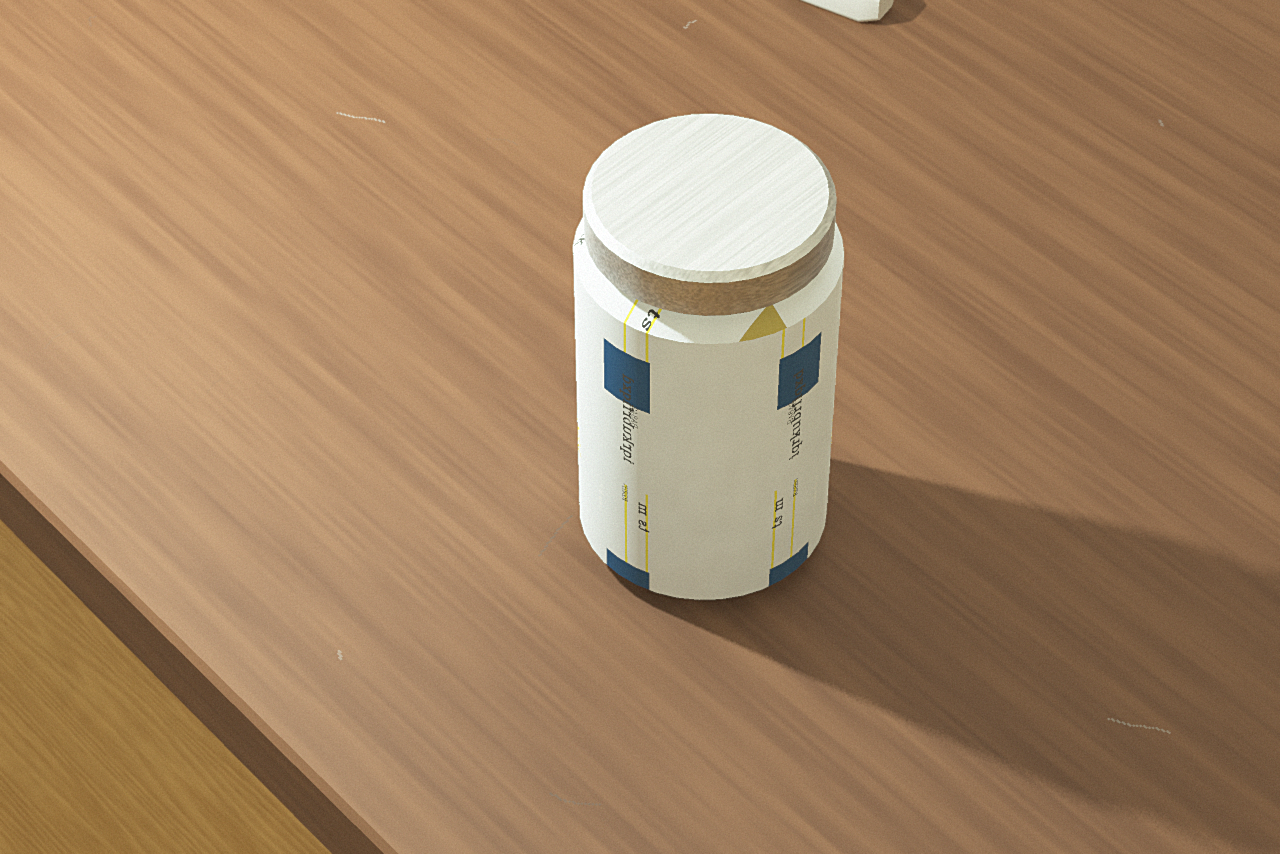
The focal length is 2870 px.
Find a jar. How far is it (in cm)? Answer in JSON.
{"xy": [706, 354], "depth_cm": 70.8}
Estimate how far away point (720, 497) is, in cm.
74.6
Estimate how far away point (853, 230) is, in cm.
88.7
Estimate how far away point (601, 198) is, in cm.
71.3
